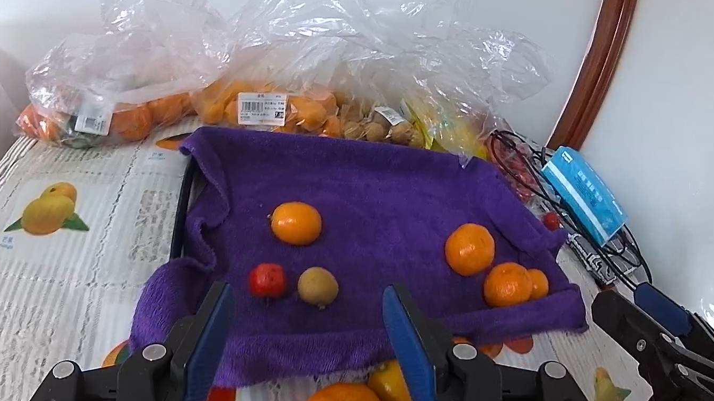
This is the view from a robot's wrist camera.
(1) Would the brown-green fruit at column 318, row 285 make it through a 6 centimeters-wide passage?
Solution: Yep
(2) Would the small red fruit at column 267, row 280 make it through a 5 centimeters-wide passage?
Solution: Yep
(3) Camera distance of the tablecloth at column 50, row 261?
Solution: 18.2 centimeters
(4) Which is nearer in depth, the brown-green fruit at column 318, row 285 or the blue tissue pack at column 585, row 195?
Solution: The brown-green fruit
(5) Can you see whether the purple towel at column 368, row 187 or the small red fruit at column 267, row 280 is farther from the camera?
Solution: The purple towel
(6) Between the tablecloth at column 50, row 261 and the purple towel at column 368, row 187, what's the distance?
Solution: 29.0 centimeters
